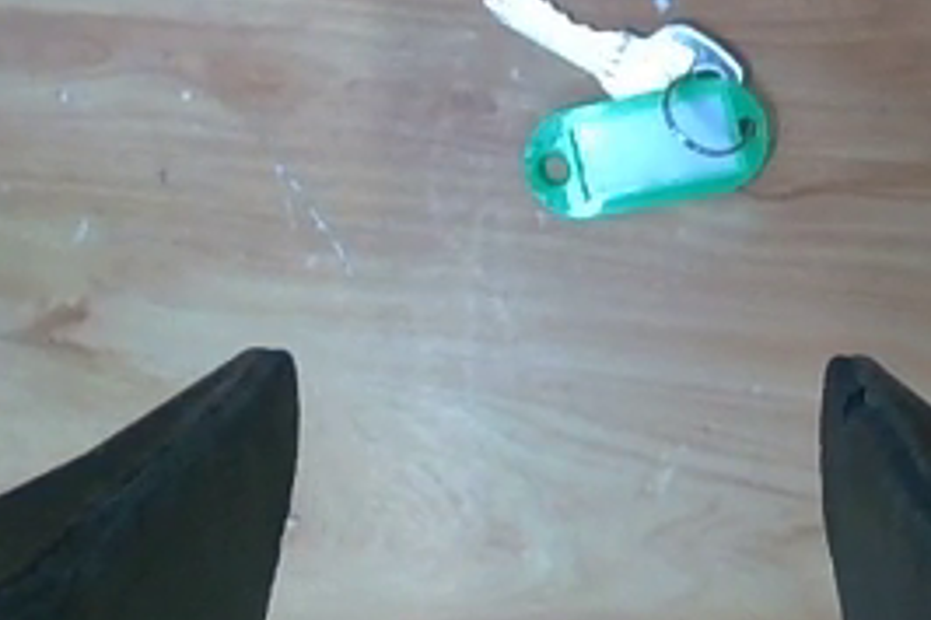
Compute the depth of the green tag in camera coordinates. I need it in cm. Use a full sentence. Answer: From where the picture was taken, the green tag is about 26 centimetres away.
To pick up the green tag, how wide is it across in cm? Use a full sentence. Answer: The green tag measures 2 centimetres across.
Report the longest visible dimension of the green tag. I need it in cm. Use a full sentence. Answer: The longest measurement of the green tag is around 5 centimetres.
